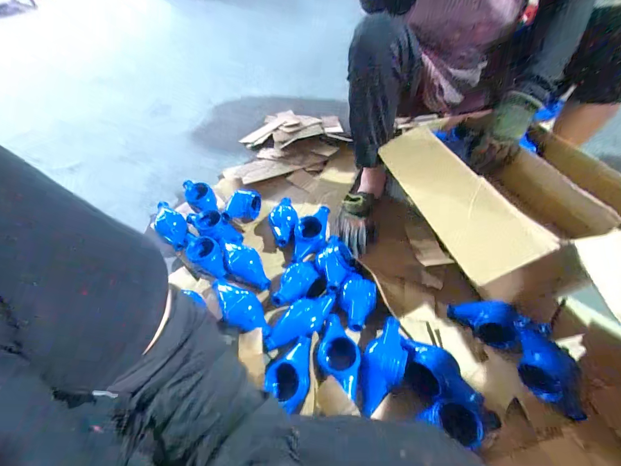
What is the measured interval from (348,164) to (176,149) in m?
0.791

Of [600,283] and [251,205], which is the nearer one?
[600,283]

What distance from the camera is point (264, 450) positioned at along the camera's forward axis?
22.6cm

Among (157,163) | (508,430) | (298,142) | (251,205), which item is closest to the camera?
(508,430)

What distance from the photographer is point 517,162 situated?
0.718 m

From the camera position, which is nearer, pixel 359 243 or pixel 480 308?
pixel 480 308

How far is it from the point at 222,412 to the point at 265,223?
74.1cm

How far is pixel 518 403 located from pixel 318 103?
1361mm

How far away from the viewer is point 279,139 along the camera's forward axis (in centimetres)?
122.2

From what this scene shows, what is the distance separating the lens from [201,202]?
96.1 centimetres

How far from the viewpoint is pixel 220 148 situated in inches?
51.51

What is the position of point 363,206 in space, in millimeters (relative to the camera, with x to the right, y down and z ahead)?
(148, -74, 855)

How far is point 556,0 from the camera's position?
688 mm

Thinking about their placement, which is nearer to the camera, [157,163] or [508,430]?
[508,430]

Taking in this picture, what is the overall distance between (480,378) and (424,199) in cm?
39.5

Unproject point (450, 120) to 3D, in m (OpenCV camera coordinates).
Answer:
(0.388, -0.311, 0.845)

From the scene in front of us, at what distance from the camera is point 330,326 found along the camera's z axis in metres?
0.679

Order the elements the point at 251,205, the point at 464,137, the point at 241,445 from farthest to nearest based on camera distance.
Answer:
the point at 251,205, the point at 464,137, the point at 241,445

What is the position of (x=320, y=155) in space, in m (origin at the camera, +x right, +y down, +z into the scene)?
(0.036, -0.291, 1.150)

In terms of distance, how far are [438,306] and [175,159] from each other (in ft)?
3.774

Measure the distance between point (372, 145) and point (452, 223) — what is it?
54.6cm

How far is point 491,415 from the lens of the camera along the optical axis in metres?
0.573

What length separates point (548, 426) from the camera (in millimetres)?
569
